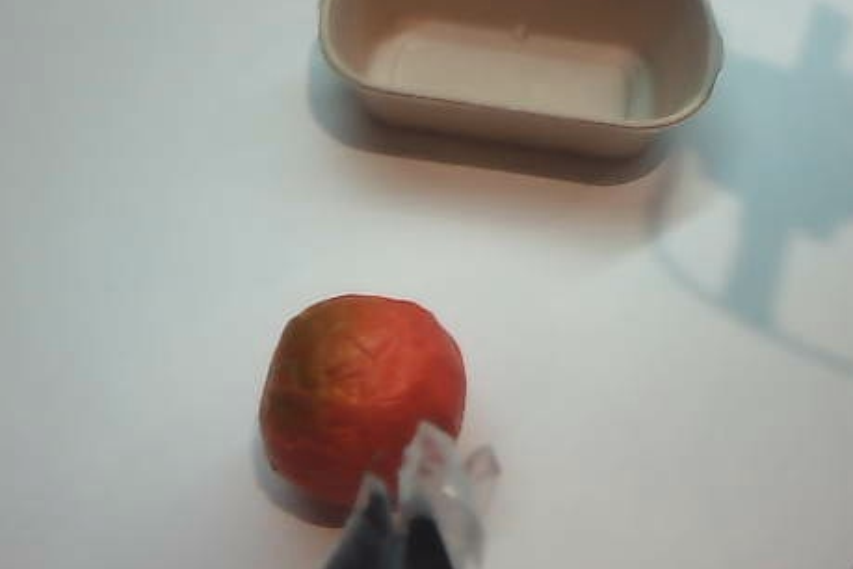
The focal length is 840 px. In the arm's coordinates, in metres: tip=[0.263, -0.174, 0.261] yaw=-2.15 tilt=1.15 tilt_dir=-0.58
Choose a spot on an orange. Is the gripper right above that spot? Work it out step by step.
Orange: at (363, 365)
Going straight down, the gripper lands: below the picture
Offset right in the picture ≈ -0.029 m
Offset up in the picture ≈ 0.095 m
Picture right, in the arm's axes = (cos(yaw), sin(yaw)) = (cos(-2.15), sin(-2.15)) = (-0.547, -0.837)
Picture up, in the arm's axes = (-sin(yaw), cos(yaw)) = (0.837, -0.547)
Move = offset right × picture right + offset up × picture up = -0.029 × (-0.547, -0.837) + 0.095 × (0.837, -0.547) = (0.095, -0.028) m
New position = tip + move = (0.263, -0.174) + (0.095, -0.028) = (0.358, -0.202) m
Length of the move = √(0.095² + (-0.028)²) = 0.099 m
Lined up (within 0.02 m)? 0.099 ≥ 0.02, so no
